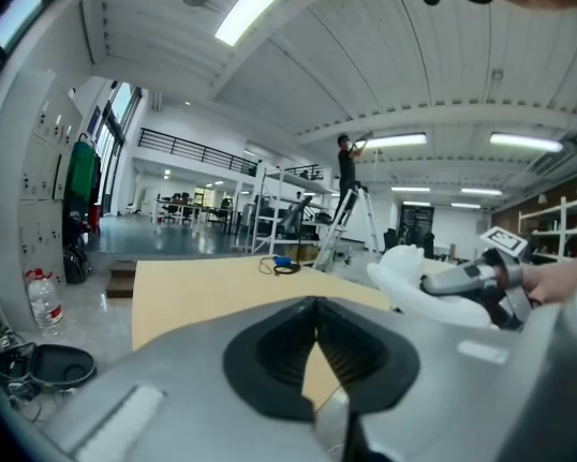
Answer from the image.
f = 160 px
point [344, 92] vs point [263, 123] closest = Point [344, 92].
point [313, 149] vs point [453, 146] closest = Point [453, 146].
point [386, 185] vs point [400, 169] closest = Point [400, 169].
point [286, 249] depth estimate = 3.2m.
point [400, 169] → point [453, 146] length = 1.7m.
